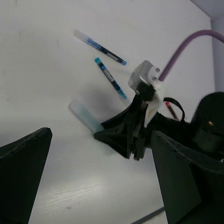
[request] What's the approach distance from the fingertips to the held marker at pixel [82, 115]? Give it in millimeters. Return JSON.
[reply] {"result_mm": 140}
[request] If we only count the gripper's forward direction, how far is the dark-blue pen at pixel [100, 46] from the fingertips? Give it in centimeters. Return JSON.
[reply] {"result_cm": 27.0}
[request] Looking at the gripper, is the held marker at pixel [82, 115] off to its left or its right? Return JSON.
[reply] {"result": "left"}
